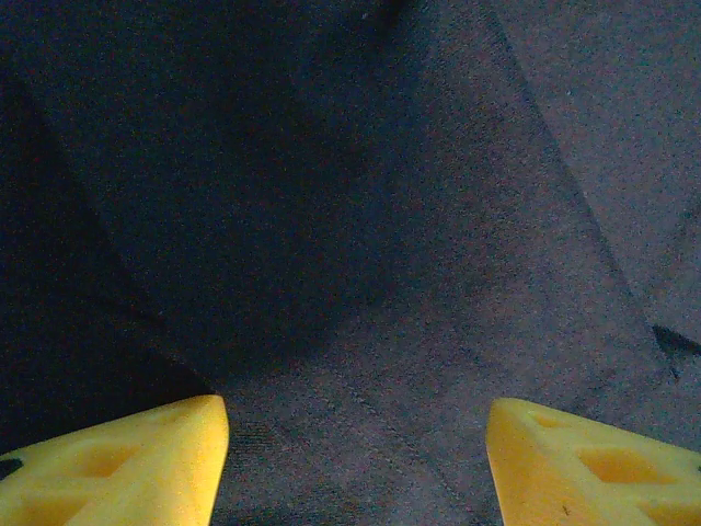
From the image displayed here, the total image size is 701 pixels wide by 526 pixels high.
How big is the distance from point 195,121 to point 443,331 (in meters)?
0.09

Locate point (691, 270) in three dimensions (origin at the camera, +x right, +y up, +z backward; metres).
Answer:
(0.165, -0.004, -0.204)

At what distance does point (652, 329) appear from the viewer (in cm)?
19.2

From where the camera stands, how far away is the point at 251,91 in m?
0.09

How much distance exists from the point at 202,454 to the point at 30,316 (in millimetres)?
41

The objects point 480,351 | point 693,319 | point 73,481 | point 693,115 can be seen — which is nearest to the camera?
point 73,481

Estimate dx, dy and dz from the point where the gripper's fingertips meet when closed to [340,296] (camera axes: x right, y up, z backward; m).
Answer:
(-0.004, 0.026, -0.012)

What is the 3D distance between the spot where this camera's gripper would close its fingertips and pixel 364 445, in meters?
0.03

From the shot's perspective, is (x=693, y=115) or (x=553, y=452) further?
(x=693, y=115)

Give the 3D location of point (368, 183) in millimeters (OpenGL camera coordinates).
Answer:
(4, 19, -104)

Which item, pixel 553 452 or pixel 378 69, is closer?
pixel 553 452

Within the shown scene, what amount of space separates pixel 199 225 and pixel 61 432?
4.9 cm

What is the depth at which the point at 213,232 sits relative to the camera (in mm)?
89

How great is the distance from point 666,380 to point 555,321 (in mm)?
100

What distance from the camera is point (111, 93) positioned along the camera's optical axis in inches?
3.00

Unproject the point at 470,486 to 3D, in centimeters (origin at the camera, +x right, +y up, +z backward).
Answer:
(4.1, -7.7, -14.5)

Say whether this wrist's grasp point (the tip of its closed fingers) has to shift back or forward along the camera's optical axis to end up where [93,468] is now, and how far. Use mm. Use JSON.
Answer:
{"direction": "back", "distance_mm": 22}

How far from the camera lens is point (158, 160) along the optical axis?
0.08m

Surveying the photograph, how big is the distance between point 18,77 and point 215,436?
2.92 inches

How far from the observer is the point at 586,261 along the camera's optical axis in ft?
0.51

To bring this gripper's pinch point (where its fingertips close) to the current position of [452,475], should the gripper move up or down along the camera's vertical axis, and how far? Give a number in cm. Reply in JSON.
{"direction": "down", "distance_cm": 3.6}

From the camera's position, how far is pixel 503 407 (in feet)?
0.28

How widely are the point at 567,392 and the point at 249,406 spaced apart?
0.12m

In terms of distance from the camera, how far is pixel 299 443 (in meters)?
0.11

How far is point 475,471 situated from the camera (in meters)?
0.14

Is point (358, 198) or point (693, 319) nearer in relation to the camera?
point (358, 198)

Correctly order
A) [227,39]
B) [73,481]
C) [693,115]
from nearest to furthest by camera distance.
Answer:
[73,481], [227,39], [693,115]
